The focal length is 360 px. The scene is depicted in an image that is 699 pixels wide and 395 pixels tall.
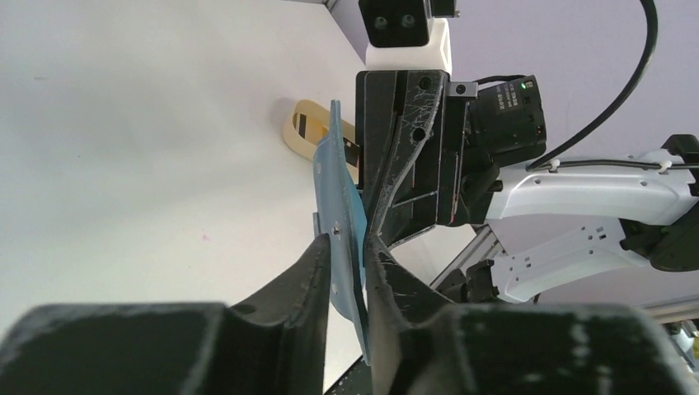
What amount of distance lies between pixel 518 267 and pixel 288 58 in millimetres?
584

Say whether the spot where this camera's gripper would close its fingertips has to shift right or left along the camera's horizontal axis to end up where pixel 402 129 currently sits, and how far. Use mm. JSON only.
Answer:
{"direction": "right", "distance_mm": 32}

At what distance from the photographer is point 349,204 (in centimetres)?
15.6

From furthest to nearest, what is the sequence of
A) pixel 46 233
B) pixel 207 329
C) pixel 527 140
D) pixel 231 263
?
pixel 231 263
pixel 46 233
pixel 527 140
pixel 207 329

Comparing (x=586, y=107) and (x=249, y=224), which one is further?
(x=586, y=107)

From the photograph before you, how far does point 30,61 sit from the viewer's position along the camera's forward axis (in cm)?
43.5

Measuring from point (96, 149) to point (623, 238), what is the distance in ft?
2.103

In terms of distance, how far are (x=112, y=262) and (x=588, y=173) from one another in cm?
51.1

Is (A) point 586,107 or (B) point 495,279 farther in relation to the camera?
(A) point 586,107

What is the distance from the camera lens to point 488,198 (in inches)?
13.29

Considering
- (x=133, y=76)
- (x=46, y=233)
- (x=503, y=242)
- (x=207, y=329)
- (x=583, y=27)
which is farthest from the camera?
(x=503, y=242)

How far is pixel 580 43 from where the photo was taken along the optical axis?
0.658 metres

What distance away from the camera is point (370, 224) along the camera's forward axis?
7.15 inches

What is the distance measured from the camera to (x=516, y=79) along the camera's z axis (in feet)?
0.917

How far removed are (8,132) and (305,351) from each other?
505mm

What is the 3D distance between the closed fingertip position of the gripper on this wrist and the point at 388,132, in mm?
89

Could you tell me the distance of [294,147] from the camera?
61.2 cm

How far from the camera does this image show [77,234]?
1.259 ft

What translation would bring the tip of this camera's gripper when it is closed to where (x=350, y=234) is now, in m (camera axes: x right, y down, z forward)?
(0.001, -0.003, 0.005)

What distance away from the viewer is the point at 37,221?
0.368 metres

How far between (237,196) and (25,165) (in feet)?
0.772

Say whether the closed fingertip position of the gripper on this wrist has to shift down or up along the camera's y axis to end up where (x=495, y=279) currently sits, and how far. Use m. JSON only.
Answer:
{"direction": "down", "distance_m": 0.107}

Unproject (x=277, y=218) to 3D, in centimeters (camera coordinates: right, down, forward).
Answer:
(-11.3, 3.0, 54.4)

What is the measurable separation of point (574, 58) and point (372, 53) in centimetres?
62.3

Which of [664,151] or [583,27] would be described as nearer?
[664,151]

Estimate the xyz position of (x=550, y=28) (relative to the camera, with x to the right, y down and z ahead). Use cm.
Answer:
(38.5, -33.1, 67.9)

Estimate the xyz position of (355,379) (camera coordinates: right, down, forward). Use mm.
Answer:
(6, 253, 493)
